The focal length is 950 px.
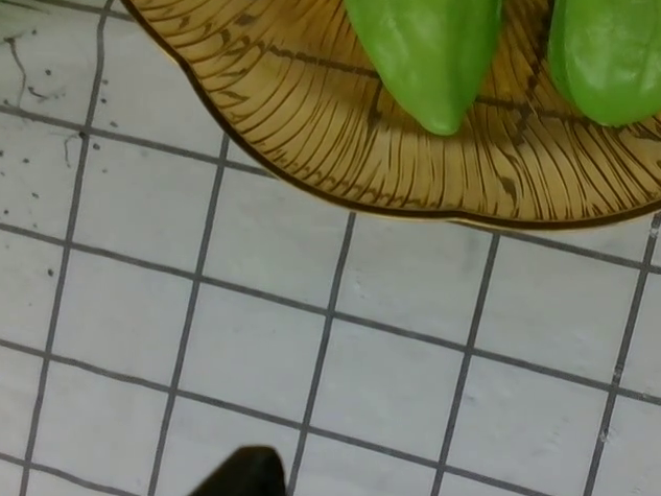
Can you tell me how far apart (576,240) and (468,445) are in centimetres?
7.6

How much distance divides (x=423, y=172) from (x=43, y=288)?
5.77 inches

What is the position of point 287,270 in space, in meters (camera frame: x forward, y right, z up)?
(0.322, -0.014, -0.008)

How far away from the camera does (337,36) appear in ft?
1.017

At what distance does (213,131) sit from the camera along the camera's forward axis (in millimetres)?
327

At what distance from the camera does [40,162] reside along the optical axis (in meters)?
0.347

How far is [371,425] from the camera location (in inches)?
12.45

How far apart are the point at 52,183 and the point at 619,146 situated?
7.66 inches

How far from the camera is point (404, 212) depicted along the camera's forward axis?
0.272m

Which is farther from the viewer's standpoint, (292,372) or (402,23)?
(292,372)

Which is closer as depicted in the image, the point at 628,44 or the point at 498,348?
the point at 628,44

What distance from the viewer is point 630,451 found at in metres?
0.290

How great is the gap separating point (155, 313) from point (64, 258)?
0.125ft

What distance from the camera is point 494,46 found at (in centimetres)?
27.4

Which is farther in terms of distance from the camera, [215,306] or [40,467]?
[40,467]

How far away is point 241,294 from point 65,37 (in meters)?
0.106

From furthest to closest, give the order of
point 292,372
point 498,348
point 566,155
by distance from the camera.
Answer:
point 292,372, point 498,348, point 566,155

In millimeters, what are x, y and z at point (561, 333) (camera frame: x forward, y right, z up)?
(295, 73, -27)

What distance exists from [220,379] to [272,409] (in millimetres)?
21

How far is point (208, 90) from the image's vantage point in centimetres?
28.7

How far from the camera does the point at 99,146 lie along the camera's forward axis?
13.38 inches

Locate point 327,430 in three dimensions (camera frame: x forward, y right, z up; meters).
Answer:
(0.321, -0.001, -0.062)

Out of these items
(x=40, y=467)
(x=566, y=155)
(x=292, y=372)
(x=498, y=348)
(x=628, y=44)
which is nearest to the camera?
(x=628, y=44)
